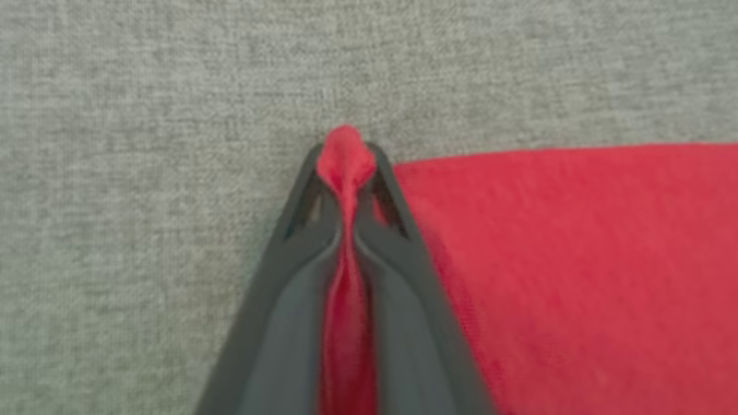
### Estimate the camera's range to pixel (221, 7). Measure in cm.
9

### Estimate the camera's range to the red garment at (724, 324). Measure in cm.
10

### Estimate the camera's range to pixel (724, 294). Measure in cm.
10

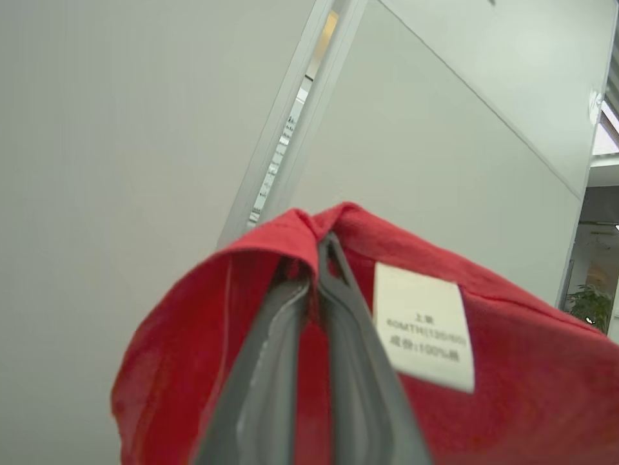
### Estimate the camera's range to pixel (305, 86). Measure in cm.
49

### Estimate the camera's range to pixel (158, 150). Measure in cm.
40

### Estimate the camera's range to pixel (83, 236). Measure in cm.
37

